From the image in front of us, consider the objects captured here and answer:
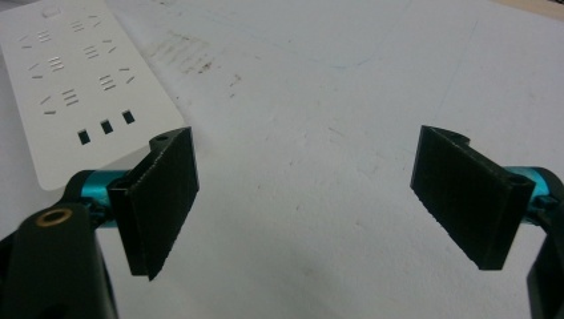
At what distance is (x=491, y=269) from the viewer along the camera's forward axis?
0.08 m

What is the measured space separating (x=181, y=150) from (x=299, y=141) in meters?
0.12

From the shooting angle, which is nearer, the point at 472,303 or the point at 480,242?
the point at 480,242

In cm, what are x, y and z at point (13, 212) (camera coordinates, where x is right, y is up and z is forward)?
(-16.8, -3.3, 18.0)

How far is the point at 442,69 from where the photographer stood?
0.26m

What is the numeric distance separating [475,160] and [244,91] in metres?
0.19

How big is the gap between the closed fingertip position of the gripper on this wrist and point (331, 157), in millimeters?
95

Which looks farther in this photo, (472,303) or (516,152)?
(516,152)

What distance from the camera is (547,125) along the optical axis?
0.22 m

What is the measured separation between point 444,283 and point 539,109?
17.5cm

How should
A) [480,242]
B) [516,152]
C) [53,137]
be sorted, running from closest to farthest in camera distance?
[480,242], [53,137], [516,152]

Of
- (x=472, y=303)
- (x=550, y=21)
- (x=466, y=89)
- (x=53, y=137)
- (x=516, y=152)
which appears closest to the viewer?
(x=472, y=303)

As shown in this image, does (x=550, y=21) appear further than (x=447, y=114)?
Yes

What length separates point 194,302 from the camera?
0.500 feet

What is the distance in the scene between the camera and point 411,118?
22.4cm

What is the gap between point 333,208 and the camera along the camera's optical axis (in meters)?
0.18

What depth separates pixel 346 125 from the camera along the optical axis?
22.0cm

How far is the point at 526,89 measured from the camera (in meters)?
0.24

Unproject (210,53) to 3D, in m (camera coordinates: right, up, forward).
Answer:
(-0.066, 0.098, 0.267)

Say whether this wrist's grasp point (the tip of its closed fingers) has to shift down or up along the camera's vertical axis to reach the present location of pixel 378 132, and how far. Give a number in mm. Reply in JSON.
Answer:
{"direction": "up", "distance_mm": 27}

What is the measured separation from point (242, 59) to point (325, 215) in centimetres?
16.3

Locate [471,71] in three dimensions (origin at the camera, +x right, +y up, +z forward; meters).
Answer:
(0.169, 0.078, 0.256)

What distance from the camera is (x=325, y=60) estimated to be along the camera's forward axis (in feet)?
0.86

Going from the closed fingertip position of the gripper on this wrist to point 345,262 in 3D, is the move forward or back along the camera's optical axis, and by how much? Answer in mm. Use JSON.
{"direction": "forward", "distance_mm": 52}

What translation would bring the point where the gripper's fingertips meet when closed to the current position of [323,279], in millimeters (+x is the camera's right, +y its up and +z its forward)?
(14, -60, 46)

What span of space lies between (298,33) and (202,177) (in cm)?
17.8

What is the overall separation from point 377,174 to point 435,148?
102 mm
